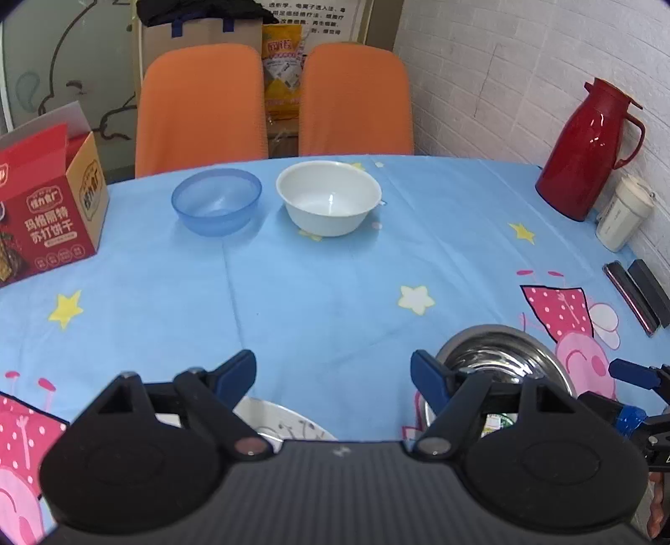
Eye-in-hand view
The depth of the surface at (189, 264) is 29.0 centimeters.
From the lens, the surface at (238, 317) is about 26.1 centimeters away.
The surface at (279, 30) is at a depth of 89.5 centimeters.
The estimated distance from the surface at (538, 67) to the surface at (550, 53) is 5.7 centimeters.
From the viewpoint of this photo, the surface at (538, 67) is 54.6 centimeters away.
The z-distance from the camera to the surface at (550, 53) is 49.4 centimeters.
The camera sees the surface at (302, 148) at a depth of 84.1 centimeters.
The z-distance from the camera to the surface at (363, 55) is 76.8 centimeters.
